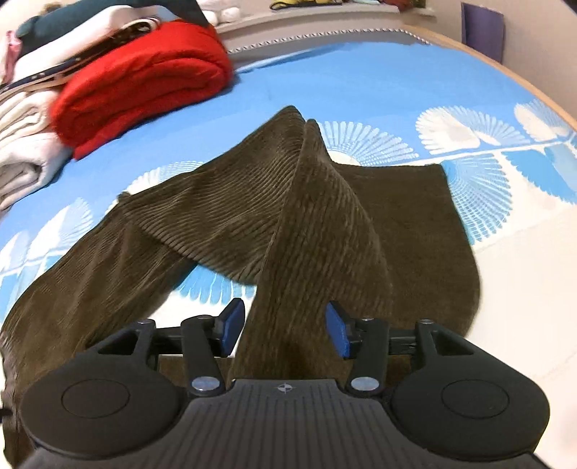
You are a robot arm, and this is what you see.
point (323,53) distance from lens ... 73.0cm
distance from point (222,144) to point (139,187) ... 18.5cm
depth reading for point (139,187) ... 46.0cm
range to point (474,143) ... 36.3cm
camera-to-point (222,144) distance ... 48.3cm
